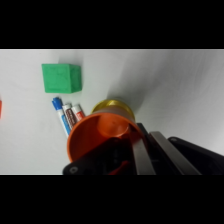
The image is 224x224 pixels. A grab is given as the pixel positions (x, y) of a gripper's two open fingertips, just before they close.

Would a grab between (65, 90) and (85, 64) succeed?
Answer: No

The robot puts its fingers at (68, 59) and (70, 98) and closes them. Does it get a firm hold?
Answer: Yes

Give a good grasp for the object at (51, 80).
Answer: [[62, 96], [67, 60]]

